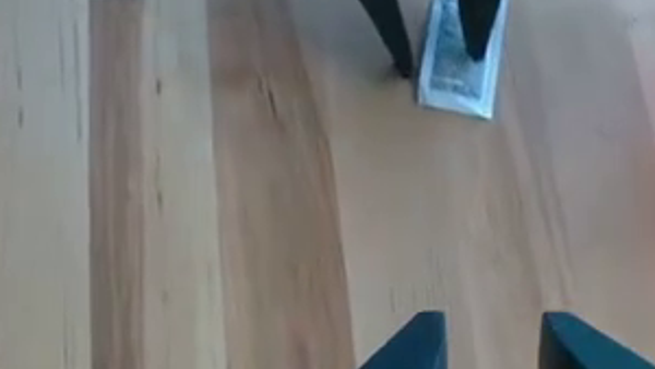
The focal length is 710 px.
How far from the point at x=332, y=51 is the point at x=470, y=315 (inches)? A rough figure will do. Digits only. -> 5
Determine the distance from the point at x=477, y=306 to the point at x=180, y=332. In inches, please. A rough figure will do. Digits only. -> 4
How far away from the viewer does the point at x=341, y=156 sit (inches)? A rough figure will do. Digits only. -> 11
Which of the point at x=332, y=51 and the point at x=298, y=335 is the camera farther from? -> point at x=332, y=51
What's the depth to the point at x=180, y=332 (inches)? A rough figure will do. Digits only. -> 10
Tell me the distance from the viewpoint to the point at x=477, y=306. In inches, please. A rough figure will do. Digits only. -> 10
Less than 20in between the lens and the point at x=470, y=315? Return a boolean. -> true
